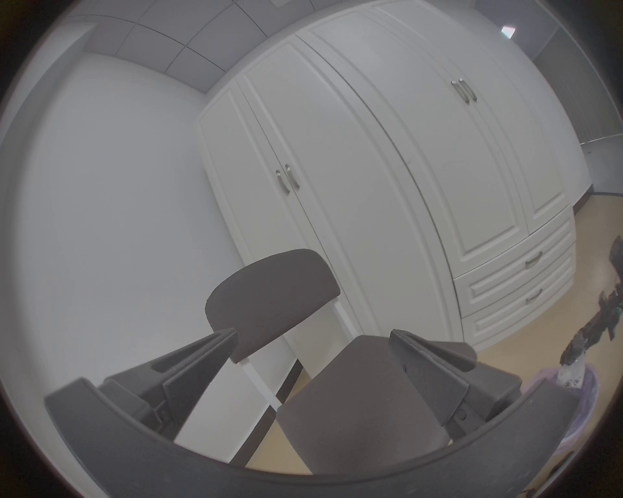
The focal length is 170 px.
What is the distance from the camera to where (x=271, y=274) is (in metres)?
0.45

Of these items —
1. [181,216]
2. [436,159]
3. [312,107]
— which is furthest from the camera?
[181,216]

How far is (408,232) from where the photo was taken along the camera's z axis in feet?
1.72

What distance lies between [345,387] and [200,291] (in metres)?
0.74

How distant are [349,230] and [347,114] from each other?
17.03 inches

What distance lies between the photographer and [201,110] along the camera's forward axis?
112.1 centimetres

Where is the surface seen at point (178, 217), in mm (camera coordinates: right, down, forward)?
(-702, -172, 741)

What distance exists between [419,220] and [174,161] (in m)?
1.35

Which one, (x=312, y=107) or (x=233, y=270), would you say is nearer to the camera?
(x=312, y=107)

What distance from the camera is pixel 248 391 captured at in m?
0.67

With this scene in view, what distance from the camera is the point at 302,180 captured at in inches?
24.10

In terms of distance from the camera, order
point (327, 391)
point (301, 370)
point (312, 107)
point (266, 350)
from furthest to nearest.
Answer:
point (301, 370) → point (266, 350) → point (312, 107) → point (327, 391)

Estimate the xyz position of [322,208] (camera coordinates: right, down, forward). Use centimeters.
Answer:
(3.9, -15.3, 61.0)

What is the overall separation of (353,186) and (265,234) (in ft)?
1.34

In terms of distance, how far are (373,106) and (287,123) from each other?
34.2cm

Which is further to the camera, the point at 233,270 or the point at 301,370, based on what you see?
the point at 301,370

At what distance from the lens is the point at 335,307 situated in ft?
1.79

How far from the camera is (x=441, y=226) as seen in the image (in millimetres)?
480

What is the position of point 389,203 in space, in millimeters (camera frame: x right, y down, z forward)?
(263, -157, 527)

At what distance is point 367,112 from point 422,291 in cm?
68.1

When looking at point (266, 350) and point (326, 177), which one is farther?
point (266, 350)

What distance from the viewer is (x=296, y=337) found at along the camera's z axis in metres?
0.77

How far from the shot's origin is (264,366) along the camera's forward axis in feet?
2.72
